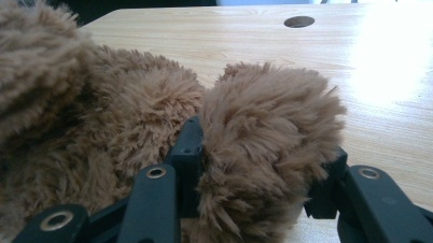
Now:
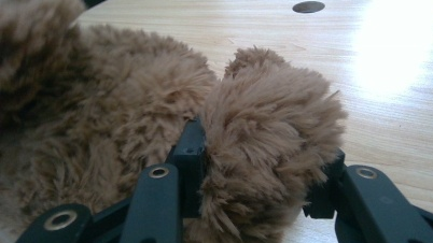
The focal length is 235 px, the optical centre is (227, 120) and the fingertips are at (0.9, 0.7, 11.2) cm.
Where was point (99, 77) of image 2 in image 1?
[97, 94]
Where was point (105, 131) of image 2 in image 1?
[102, 145]
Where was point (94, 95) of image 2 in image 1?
[93, 110]
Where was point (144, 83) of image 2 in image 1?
[136, 95]
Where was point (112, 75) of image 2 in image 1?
[108, 92]
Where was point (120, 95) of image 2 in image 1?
[115, 108]
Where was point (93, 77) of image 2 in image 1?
[91, 95]
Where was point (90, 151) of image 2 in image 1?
[88, 164]
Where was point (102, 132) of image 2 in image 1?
[100, 146]
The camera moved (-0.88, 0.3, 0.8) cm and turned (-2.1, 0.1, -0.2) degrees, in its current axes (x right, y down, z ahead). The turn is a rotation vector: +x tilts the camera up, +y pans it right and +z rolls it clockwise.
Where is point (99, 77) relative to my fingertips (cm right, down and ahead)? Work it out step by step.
In image 1: (97, 94)
Lens distortion: small
Without the rotation = (97, 94) rotated by (2.1, -0.1, 0.2) degrees = (96, 85)
Parallax in y = 85 - 77 = 8 px, too small to triangulate
Depth ≈ 11.1 cm
Right of the camera = (x - centre x) · depth / focal length = (99 - 227) · 11.1 / 235 = -6.0 cm
Down from the camera = (y - centre y) · depth / focal length = (77 - 120) · 11.1 / 235 = -2.0 cm
From the fingertips = (right, down, depth) - fingertips = (-6.0, -2.0, 11.1) - (0.9, 0.7, 11.2) = (-6.9, -2.7, -0.1) cm
If I closed now, would that point be between the fingertips? no
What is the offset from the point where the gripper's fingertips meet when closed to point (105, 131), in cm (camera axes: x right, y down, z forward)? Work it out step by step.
In image 1: (102, 145)
Lens distortion: small
Without the rotation = (102, 145) rotated by (2.1, -0.1, 0.2) degrees = (102, 136)
Parallax in y = 136 - 131 = 5 px, too small to triangulate
Depth ≈ 9.6 cm
Right of the camera = (x - centre x) · depth / focal length = (105 - 227) · 9.6 / 235 = -5.0 cm
Down from the camera = (y - centre y) · depth / focal length = (131 - 120) · 9.6 / 235 = 0.4 cm
From the fingertips = (right, down, depth) - fingertips = (-5.0, 0.4, 9.6) - (0.9, 0.7, 11.2) = (-5.9, -0.3, -1.6) cm
If I closed now, would that point be between the fingertips? no
